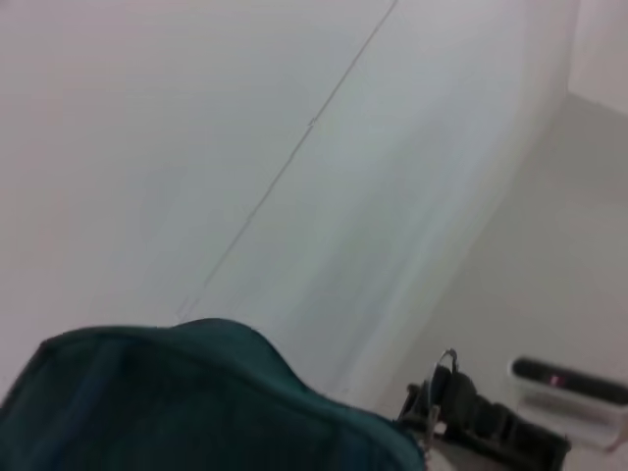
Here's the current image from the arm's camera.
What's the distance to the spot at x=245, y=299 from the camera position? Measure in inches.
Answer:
29.8
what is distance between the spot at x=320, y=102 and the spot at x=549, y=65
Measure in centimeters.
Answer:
87.8
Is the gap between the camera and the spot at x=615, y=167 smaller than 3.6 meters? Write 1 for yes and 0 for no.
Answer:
1
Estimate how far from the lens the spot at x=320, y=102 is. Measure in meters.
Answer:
0.689
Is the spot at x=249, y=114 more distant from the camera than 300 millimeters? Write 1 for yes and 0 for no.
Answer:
1
